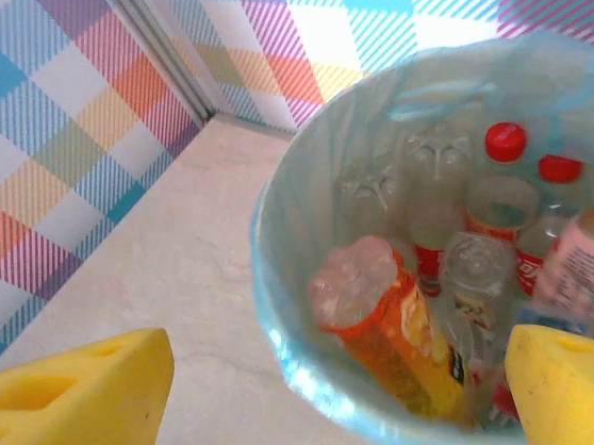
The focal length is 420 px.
Question: Is the horizontal gap from the bottle at pixel (560,172) to the right edge bigger than half the image width?
Answer: no

Question: Would turning the camera right swing it toward or away from the bottle at pixel (560,172)?
Answer: toward

